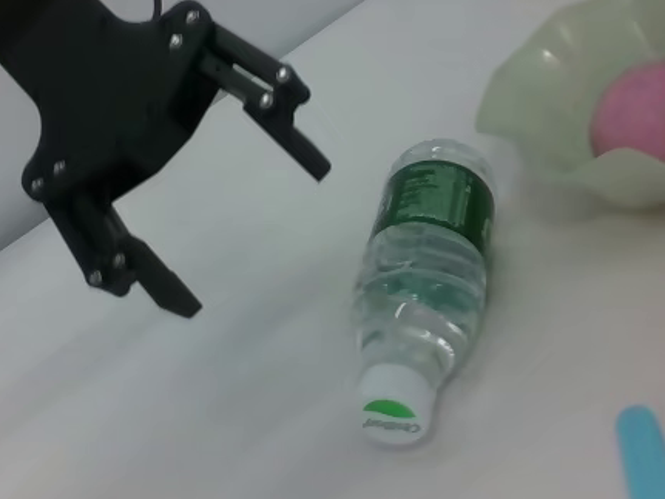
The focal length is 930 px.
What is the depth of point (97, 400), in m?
0.56
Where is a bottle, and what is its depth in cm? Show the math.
Location: (420, 295)
Edges: (359, 276), (483, 309)
Apparent span = √((483 − 359)² + (309 − 276)²) = 128 px
Real span ≈ 5.8 cm
Distance from the camera = focal length × real span ÷ apparent span = 930 × 5.8 ÷ 128 = 42.1 cm
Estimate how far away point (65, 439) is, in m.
0.54
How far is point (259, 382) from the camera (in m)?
0.50
